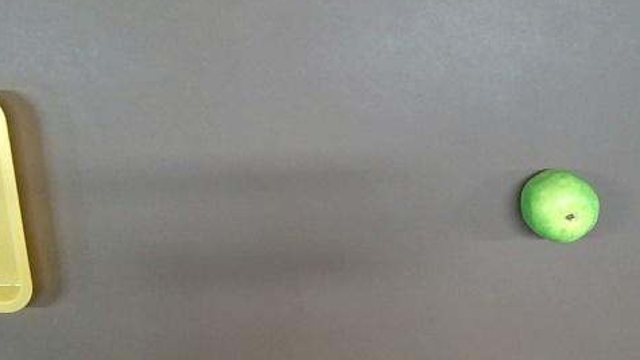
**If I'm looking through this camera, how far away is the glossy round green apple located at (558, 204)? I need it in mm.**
541 millimetres

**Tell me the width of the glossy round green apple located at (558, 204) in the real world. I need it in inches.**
3.2 inches

